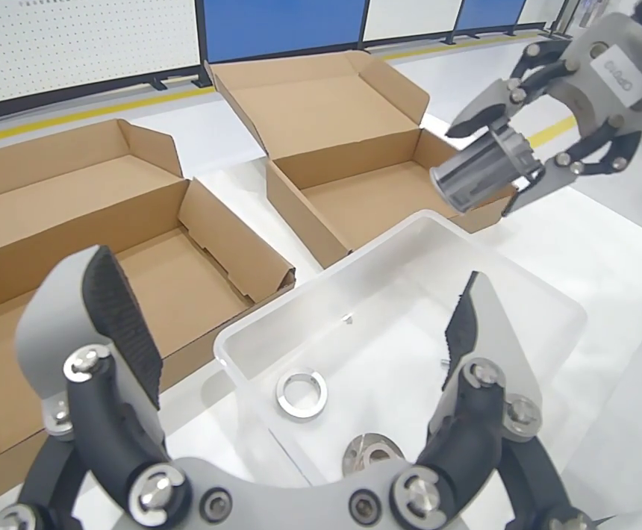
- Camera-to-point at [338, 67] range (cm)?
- 70.3 centimetres
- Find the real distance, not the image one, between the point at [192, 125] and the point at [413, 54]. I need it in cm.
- 205.2 centimetres
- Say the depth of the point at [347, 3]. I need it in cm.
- 228.7 centimetres
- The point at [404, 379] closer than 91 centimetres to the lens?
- Yes
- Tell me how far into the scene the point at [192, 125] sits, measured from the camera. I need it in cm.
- 176.0 centimetres
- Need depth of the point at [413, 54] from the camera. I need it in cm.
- 289.9 centimetres
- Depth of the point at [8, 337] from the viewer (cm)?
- 33.6 centimetres
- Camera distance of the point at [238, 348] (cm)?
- 30.4 centimetres
